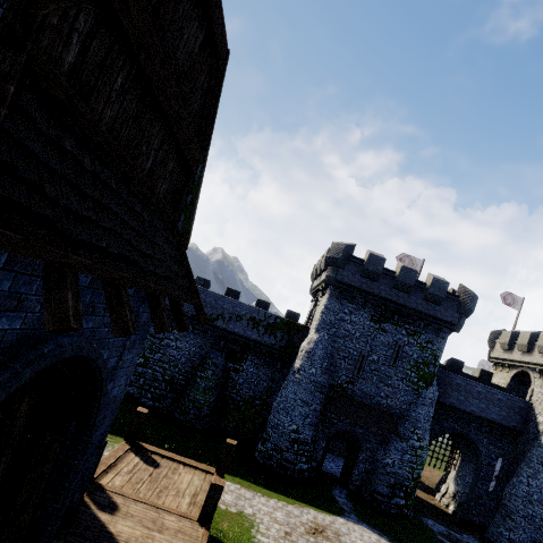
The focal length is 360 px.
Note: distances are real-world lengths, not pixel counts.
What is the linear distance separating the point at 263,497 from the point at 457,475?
21596 millimetres

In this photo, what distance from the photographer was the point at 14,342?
12.0ft

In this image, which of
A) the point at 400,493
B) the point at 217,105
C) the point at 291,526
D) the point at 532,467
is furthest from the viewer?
the point at 532,467

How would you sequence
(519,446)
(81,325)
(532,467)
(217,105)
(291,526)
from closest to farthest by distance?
(81,325), (217,105), (291,526), (532,467), (519,446)

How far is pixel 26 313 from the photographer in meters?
3.71

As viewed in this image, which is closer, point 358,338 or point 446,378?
point 358,338

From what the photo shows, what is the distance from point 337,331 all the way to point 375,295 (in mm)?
3951

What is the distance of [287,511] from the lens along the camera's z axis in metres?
18.2

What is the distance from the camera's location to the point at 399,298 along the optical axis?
87.6 feet

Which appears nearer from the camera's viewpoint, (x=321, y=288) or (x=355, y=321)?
(x=355, y=321)

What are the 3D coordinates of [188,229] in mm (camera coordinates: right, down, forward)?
(-1718, -843, 7816)

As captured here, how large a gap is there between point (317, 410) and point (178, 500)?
18.2m

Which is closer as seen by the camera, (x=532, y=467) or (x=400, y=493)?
(x=400, y=493)

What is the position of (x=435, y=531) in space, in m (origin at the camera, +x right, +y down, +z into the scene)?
(11.50, 18.15, 23.29)

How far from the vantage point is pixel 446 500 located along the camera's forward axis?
30181 mm

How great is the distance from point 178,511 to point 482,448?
98.7ft

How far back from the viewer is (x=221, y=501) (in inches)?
673

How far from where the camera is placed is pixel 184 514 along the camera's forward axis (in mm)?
8150

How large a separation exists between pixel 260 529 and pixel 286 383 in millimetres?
11363

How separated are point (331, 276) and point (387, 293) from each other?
436 cm

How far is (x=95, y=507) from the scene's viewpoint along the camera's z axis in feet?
24.4

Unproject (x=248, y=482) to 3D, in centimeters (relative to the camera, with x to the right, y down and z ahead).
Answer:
(-131, 1241, 2031)

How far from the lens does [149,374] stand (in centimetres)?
2917
